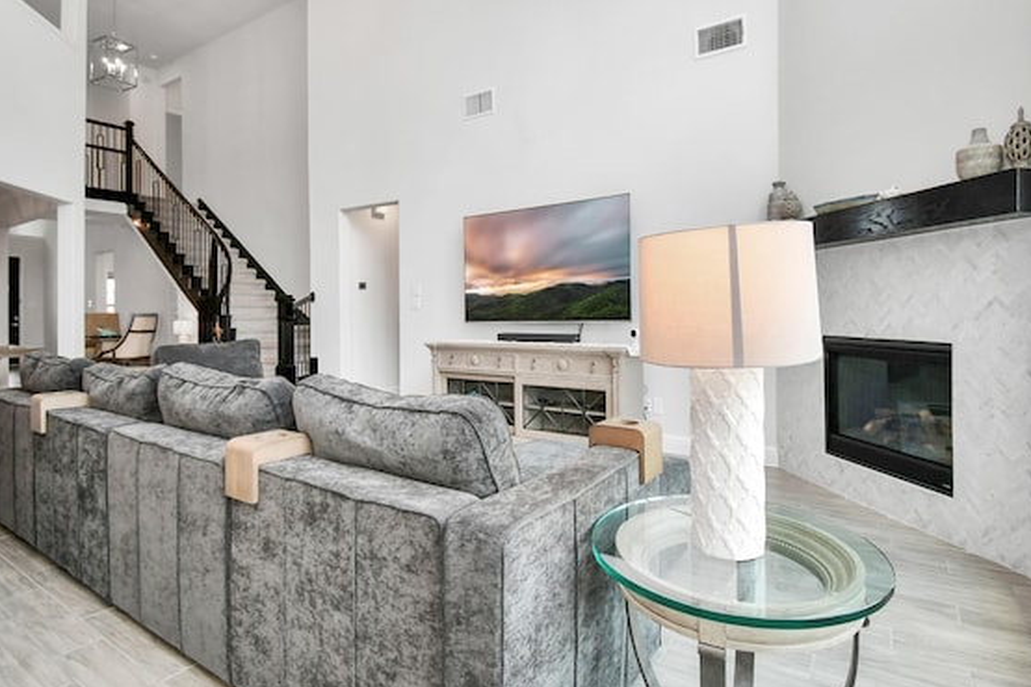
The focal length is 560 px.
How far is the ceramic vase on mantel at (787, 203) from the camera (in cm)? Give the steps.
Edges: (782, 180), (782, 220)
True size ≈ 24.7 cm
Size in the image = 220 - 180 = 40 px
Depth = focal length · true size / size in the image = 560 · 24.7 / 40 = 345.8 cm
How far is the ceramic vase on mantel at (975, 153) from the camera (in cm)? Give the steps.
Edges: (978, 127), (978, 177)
True size ≈ 21.3 cm
Size in the image = 177 - 127 = 50 px
Depth = focal length · true size / size in the image = 560 · 21.3 / 50 = 238.6 cm
